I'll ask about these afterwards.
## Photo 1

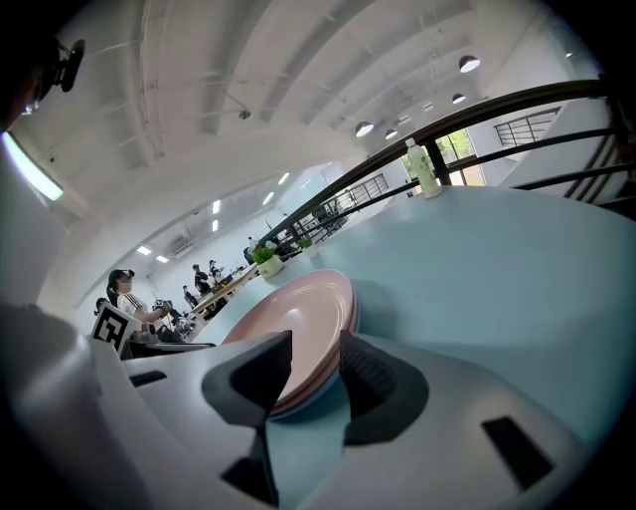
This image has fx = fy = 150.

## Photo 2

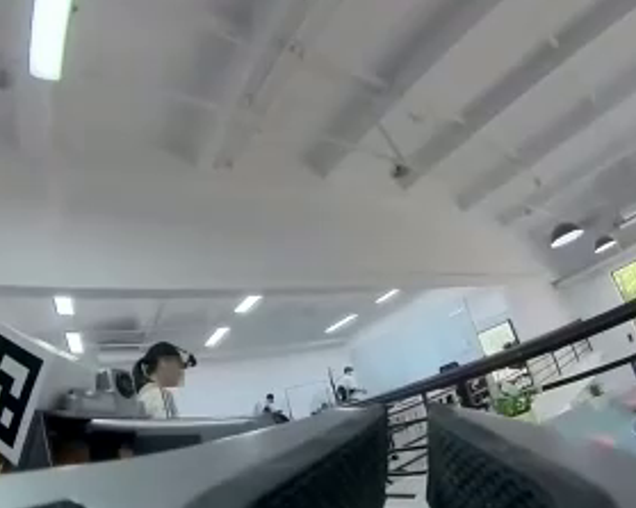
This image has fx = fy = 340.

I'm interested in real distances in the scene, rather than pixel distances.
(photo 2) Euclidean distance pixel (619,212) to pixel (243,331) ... 7.37 metres.
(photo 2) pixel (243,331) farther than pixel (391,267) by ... 2.16 metres.
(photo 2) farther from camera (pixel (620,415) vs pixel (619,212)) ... Pixel (619,212).
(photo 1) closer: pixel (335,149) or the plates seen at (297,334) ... The plates seen at (297,334).
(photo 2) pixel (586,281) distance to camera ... 5.08 metres.
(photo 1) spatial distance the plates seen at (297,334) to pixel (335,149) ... 5.76 metres.
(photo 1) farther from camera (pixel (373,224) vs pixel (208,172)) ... Pixel (208,172).
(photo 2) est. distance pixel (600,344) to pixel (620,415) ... 7.07 metres.
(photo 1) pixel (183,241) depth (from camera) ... 4.57 metres.
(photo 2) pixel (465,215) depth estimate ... 5.38 metres.
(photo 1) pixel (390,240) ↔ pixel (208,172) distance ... 3.28 metres.
